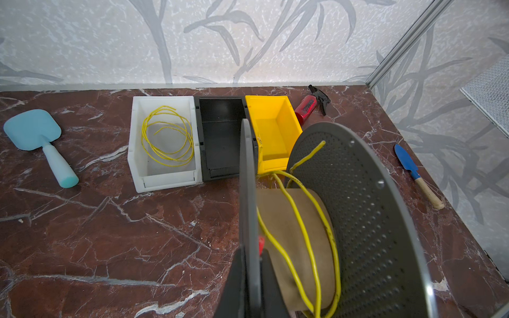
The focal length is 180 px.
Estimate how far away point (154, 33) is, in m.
0.425
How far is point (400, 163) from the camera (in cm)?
56.9
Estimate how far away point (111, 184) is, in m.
0.361
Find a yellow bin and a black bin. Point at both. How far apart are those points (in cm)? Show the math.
Yellow bin: pixel (276, 127), depth ~ 52.3 cm
Black bin: pixel (221, 113), depth ~ 46.6 cm
Difference in the image plane ~ 15.3 cm
Depth difference = 52.3 - 46.6 = 5.7 cm
Distance = sqrt(difference in the image plane**2 + depth difference**2) = sqrt(15.3**2 + 5.7**2) = 16.3 cm
